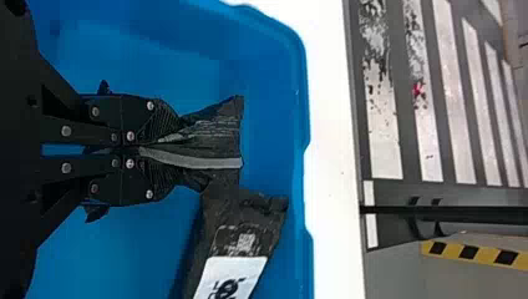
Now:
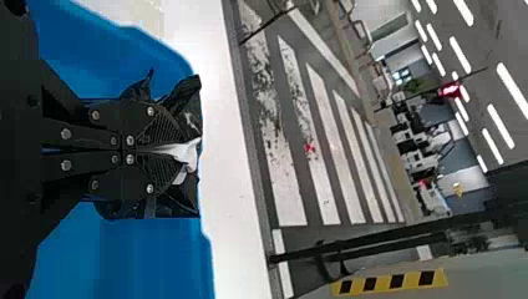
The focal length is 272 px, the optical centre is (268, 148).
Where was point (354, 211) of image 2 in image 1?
[463, 169]
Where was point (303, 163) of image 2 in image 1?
[408, 112]
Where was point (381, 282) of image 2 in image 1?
[484, 253]
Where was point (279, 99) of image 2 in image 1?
[389, 35]
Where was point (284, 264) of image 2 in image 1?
[372, 216]
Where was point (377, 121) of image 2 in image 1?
[522, 58]
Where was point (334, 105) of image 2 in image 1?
[460, 39]
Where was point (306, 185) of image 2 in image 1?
[409, 136]
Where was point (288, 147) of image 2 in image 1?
[392, 93]
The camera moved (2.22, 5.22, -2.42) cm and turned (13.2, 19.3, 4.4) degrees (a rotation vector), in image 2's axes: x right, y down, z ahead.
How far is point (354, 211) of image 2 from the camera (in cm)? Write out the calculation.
Same point in image 1: (463, 169)
Lens distortion: small
With the camera's turn undone = (463, 169) rotated by (-13.2, -19.3, -4.4) degrees = (355, 216)
Shift in y = 216 - 211 = 5 px, too small to triangulate
Estimated depth ≈ 316.3 cm
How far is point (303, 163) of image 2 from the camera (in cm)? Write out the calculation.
Same point in image 1: (408, 112)
Lens distortion: small
With the camera's turn undone = (408, 112) rotated by (-13.2, -19.3, -4.4) degrees = (305, 170)
Shift in y = 170 - 163 = 7 px, too small to triangulate
Estimated depth ≈ 249.4 cm
